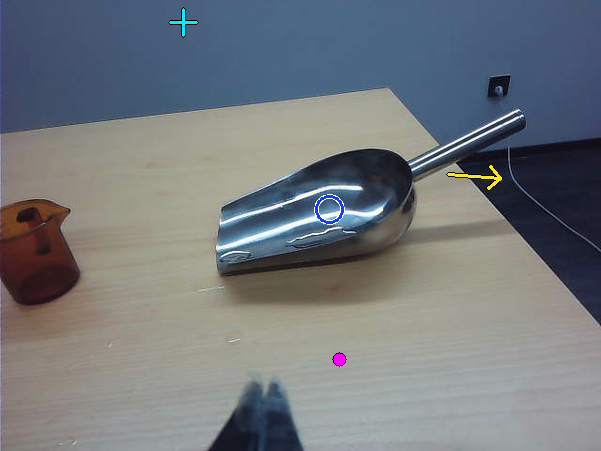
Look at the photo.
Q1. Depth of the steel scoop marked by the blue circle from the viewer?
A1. approx. 0.357 m

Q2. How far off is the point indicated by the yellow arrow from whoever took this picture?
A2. approx. 2.046 m

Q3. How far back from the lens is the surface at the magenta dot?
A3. approx. 0.262 m

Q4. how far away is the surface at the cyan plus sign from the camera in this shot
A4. approx. 1.519 m

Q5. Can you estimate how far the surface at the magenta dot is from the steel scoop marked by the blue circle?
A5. approx. 0.135 m

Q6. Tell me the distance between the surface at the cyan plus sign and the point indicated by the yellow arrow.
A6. approx. 1.541 m

